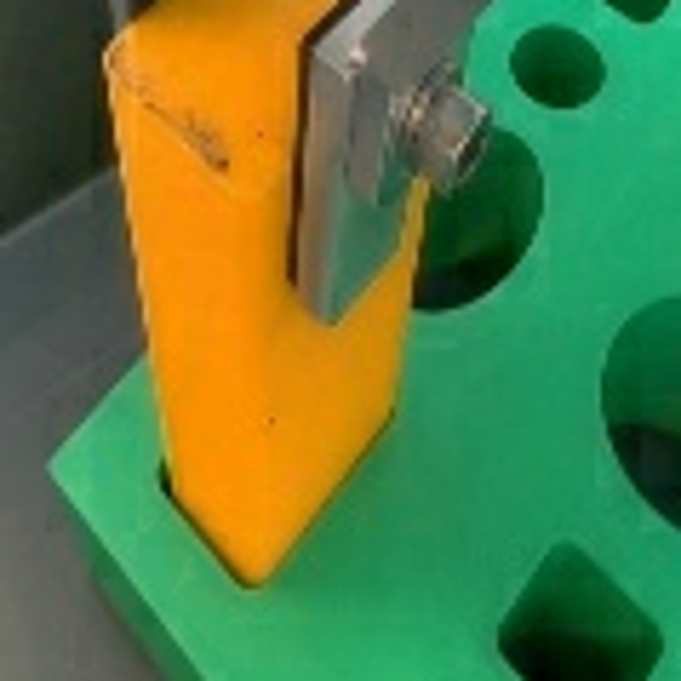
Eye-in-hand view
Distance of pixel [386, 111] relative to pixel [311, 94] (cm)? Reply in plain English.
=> A string stretched from pixel [311, 94] to pixel [386, 111] would measure 1.2 cm.
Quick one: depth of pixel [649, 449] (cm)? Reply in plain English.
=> From the lens, pixel [649, 449] is about 27.2 cm away.
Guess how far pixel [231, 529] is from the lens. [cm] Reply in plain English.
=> Pixel [231, 529] lies at roughly 19.5 cm from the camera.
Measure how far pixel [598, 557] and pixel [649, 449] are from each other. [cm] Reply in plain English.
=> A string stretched from pixel [598, 557] to pixel [649, 449] would measure 7.4 cm.
